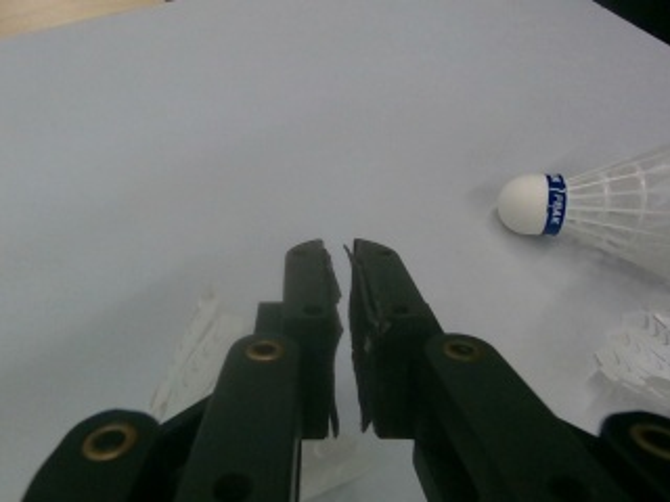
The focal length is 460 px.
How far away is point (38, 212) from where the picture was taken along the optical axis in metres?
0.169

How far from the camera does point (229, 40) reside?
0.828 ft

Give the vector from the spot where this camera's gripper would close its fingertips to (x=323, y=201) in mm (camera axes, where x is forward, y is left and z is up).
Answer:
(86, 5, 29)

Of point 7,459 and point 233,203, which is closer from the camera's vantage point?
point 7,459

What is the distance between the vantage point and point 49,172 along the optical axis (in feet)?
0.589

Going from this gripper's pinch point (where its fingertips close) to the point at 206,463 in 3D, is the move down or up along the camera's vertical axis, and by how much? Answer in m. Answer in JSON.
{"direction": "down", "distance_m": 0.017}

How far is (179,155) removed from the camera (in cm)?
19.9

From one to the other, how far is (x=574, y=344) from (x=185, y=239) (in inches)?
6.17

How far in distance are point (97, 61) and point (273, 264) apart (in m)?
0.150

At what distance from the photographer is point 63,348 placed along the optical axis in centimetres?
14.3

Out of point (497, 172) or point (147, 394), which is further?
point (497, 172)

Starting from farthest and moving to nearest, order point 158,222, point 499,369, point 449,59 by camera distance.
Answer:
point 449,59, point 158,222, point 499,369

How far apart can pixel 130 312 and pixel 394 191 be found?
124 mm

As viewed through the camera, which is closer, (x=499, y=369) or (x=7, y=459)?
(x=499, y=369)

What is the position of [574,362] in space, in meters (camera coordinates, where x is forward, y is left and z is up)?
(0.179, -0.089, -0.042)

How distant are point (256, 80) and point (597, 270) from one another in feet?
0.611

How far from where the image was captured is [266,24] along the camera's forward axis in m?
0.268

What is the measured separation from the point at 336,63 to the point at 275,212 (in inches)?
4.52

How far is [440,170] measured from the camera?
0.224 metres

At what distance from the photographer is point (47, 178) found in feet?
0.583

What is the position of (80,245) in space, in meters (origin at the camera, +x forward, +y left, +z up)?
(0.165, 0.097, 0.002)

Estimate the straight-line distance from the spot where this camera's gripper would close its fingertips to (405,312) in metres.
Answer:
0.037

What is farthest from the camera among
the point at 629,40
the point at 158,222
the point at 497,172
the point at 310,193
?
the point at 629,40

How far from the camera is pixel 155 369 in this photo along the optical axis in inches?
5.74

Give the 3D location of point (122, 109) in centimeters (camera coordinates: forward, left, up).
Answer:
(20.8, 10.1, 6.7)

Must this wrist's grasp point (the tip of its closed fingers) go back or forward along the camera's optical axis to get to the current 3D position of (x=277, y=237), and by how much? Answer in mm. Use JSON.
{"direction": "forward", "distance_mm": 71}
